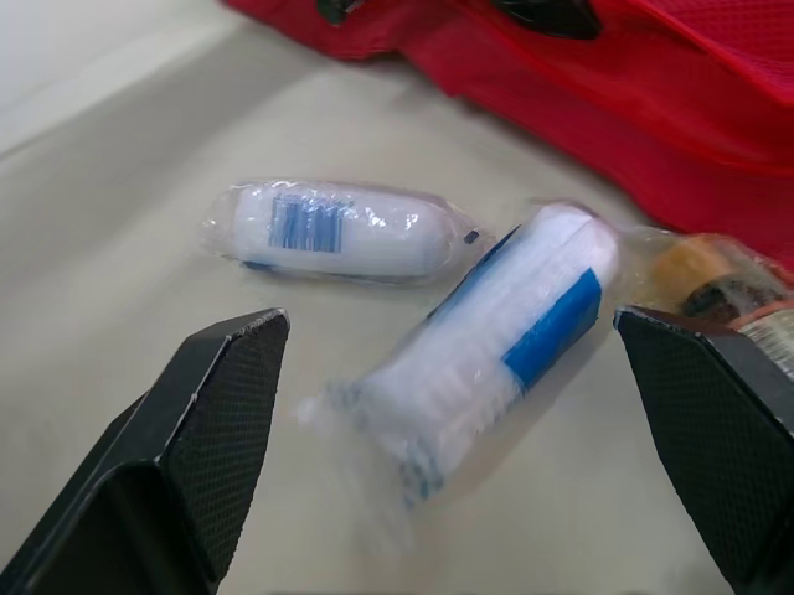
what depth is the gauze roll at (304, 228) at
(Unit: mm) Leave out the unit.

155

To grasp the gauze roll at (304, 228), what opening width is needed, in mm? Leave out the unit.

30

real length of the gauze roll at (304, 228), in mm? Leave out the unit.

100

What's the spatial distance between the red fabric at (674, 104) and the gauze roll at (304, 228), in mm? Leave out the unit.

125

